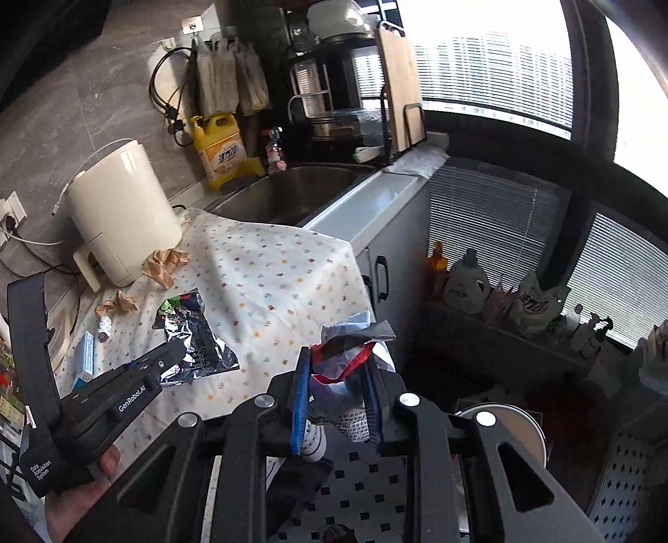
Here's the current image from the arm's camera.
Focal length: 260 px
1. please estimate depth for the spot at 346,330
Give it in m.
0.118
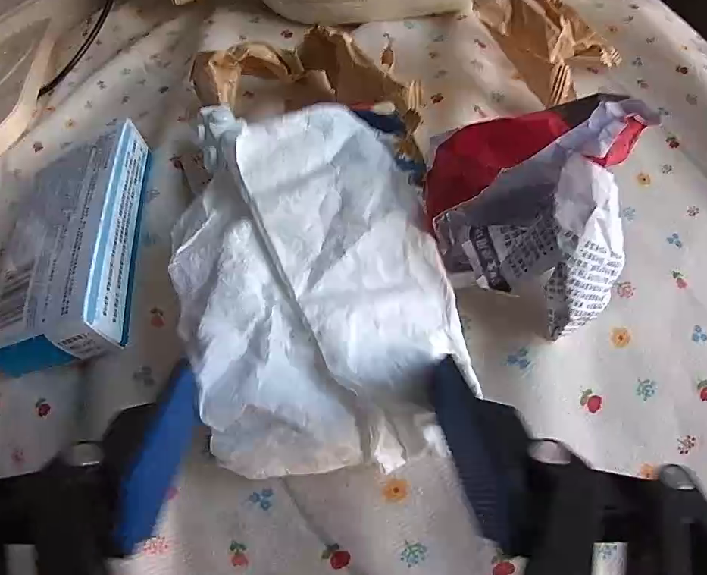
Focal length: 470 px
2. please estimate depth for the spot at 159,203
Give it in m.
0.185
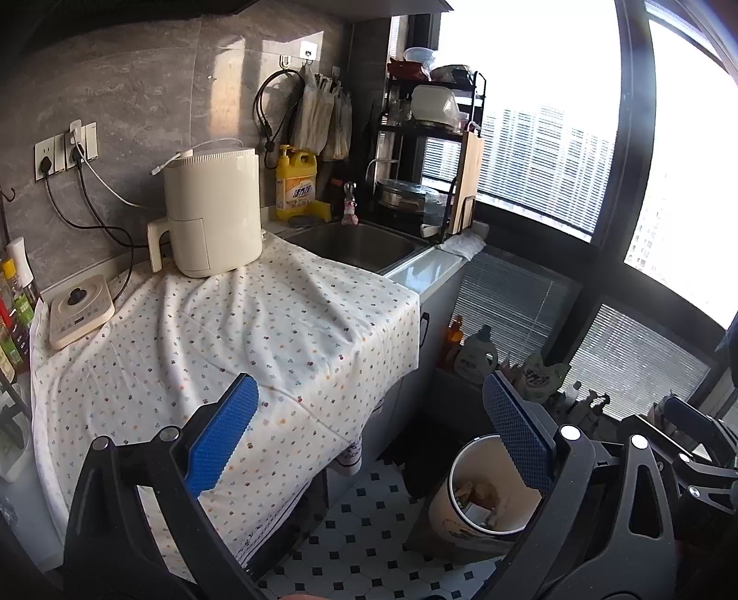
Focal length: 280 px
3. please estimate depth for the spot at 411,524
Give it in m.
0.857
